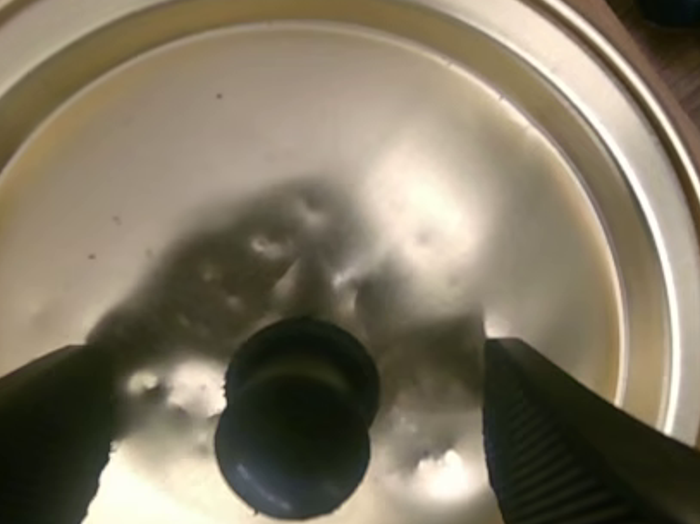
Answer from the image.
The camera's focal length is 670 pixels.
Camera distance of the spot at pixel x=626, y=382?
5.5 inches
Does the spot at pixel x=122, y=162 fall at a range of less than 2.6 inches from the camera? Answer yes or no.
no
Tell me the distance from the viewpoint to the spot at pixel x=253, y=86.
4.8 inches
